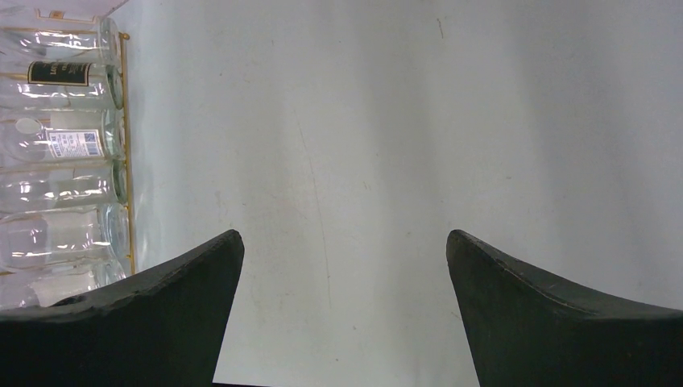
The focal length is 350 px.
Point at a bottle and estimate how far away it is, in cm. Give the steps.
Location: (53, 237)
Opposite edges: (60, 209), (66, 261)
Size in pixels = √((66 − 60)² + (261 − 209)²) = 52 px
True size ≈ 8.3 cm
Depth = focal length × true size ÷ size in pixels = 350 × 8.3 ÷ 52 = 55.9 cm
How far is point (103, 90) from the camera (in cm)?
57.9
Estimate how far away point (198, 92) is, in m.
0.56
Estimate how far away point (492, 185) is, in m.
0.34
